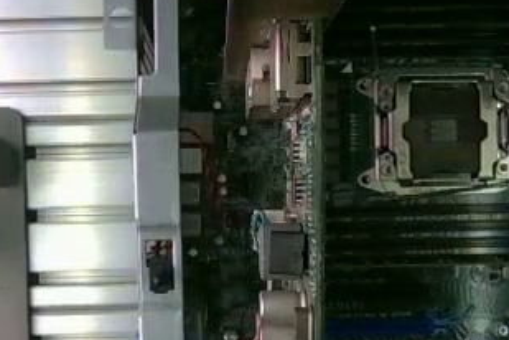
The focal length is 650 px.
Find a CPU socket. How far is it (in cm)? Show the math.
Location: (440, 119)
Edges: (440, 68), (443, 191)
Span in the image = √((443 - 440)² + (191 - 68)²) = 123 px
Physical span ≈ 7.4 cm
Depth = focal length · physical span / span in the image = 650 · 7.4 / 123 = 39.1 cm
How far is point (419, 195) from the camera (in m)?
0.387
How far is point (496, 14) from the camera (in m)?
0.383
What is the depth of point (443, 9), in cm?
38.4
